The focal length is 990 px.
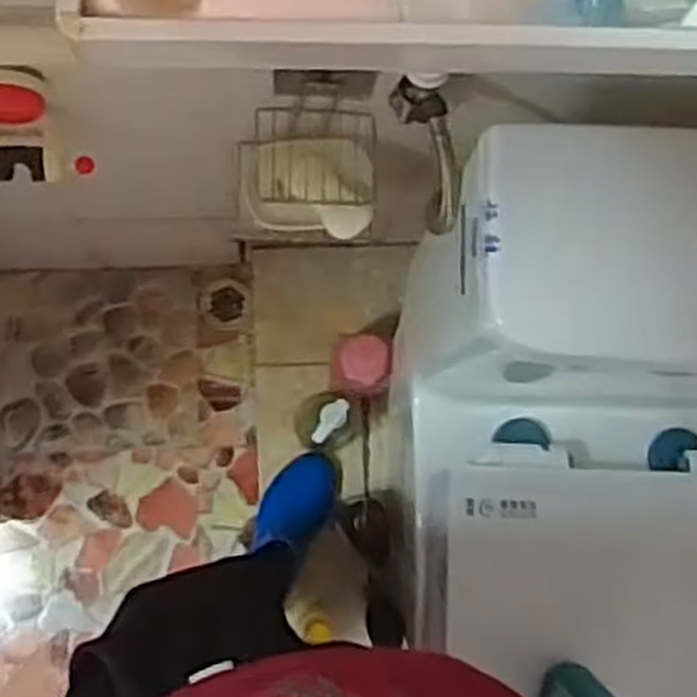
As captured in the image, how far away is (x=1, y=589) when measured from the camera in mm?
1507

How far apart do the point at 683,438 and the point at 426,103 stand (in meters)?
0.497

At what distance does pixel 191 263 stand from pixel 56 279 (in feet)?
0.675

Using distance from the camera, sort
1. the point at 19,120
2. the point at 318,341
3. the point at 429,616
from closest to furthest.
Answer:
the point at 19,120 < the point at 429,616 < the point at 318,341

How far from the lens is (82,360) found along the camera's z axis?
4.993 ft

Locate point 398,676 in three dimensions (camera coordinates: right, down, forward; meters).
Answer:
(0.022, 0.144, 0.431)

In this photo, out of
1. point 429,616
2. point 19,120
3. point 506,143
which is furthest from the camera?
point 429,616

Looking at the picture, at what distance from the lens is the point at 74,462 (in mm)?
1512

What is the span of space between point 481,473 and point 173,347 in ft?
2.304

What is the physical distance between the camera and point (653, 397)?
1.029m

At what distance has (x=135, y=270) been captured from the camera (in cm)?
153.1

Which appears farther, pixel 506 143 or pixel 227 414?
pixel 227 414

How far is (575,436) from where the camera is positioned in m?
1.050

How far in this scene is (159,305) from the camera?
1551 mm

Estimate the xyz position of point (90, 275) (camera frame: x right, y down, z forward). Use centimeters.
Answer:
(-39.6, -11.2, 152.5)

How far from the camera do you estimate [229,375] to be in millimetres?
1570

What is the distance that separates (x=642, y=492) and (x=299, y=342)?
0.576 metres

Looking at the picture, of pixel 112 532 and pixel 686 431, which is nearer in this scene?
pixel 686 431

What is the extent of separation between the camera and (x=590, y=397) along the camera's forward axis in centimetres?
103.8

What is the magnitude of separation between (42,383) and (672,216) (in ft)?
3.626

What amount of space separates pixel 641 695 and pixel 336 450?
0.550 m

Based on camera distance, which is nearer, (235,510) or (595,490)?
(595,490)

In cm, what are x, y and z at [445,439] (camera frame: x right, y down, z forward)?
(9.9, 9.3, 100.3)
